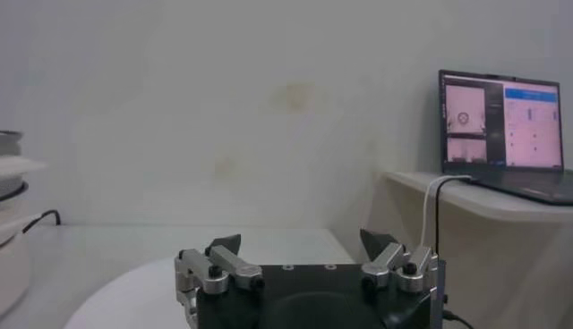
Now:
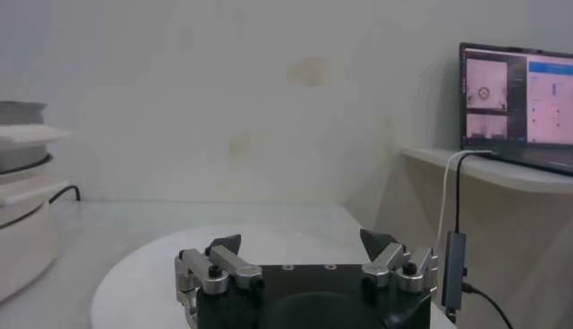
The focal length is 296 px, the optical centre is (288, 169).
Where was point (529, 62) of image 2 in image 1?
[505, 88]
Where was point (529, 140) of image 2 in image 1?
[508, 164]
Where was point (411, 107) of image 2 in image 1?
[394, 131]
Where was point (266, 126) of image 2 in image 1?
[251, 150]
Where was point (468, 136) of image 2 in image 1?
[449, 160]
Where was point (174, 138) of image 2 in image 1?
[158, 161]
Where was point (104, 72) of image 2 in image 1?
[89, 97]
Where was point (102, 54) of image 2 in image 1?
[88, 79]
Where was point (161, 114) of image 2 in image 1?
[146, 138]
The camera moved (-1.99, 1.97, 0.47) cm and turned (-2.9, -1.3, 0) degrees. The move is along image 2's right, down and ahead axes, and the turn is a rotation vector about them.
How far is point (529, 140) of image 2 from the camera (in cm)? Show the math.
Same point in image 1: (508, 164)
Lens distortion: small
Corrected for the turn = (508, 164) rotated by (2.9, 1.3, 0) degrees = (519, 149)
Disparity in x = 519 - 529 = -10 px
Pixels from centre = 519 - 288 = 231 px
Depth = (focal length · move right - pixels from centre · move ahead) / disparity = (296 · (-1.99) - 231 · 0.47) / (-10) = (-589.04 - 108.57) / (-10) = -697.61 / (-10) = 69.8 cm
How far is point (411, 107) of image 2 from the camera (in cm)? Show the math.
Same point in image 1: (394, 131)
Lens distortion: small
Corrected for the turn = (394, 131) rotated by (2.9, 1.3, 0) degrees = (403, 115)
Disparity in x = 403 - 411 = -8 px, too small to triangulate
Depth by eye ≈ 72.9 cm
